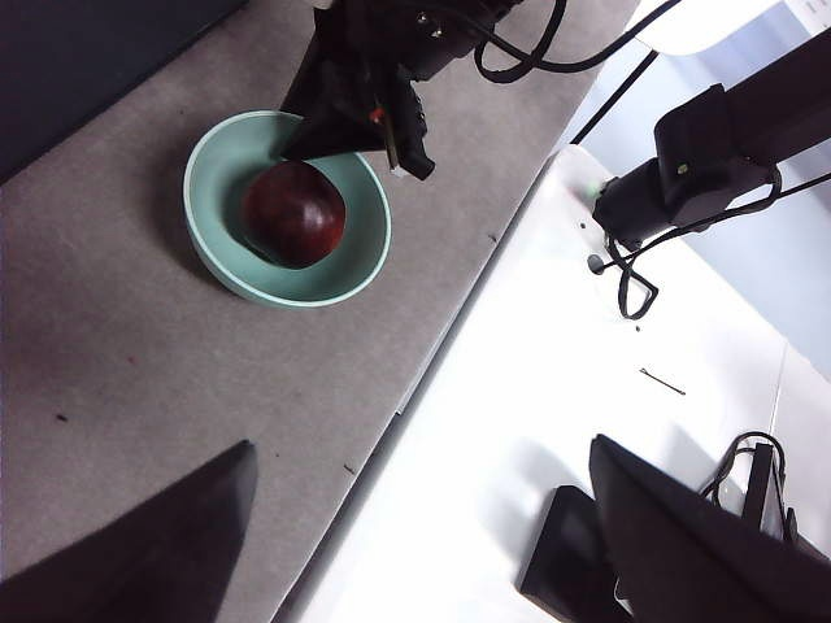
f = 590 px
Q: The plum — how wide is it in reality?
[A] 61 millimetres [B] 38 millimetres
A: A
